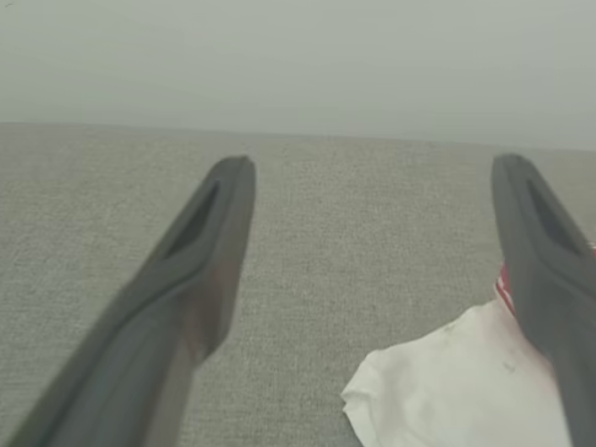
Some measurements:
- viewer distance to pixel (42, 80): 64 centimeters
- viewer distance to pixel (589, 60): 59 centimeters
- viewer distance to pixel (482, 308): 30 centimeters
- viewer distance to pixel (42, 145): 46 centimeters
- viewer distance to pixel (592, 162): 46 centimeters
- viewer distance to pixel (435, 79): 61 centimeters
